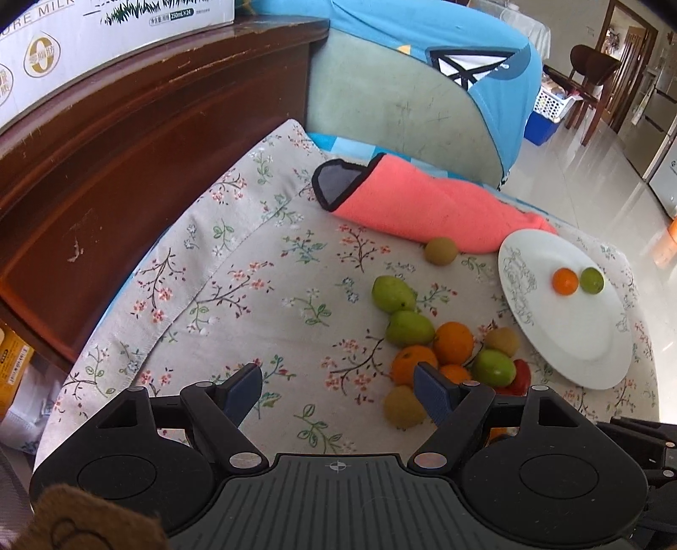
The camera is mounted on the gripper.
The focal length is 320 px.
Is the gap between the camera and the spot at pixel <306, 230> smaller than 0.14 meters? no
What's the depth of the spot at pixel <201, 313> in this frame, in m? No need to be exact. ~0.24 meters
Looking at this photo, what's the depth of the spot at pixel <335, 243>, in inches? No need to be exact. ~11 inches
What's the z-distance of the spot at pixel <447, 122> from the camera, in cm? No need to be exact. ~37 centimeters
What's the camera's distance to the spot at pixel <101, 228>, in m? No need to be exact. ~0.18 meters
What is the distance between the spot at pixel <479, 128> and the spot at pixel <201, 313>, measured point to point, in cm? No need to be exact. ~40 centimeters
